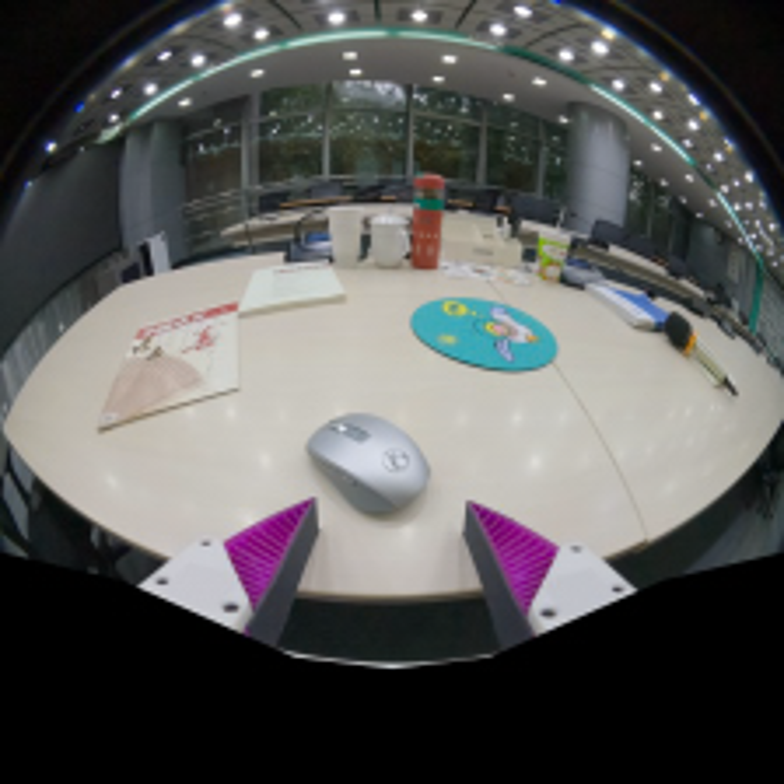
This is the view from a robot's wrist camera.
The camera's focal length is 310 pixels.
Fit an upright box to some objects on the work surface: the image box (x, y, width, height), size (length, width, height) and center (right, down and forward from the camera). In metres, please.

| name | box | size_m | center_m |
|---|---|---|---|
| silver computer mouse | [308, 413, 122, 101] | [0.083, 0.057, 0.033] | [-0.016, 0.053, 0.218] |

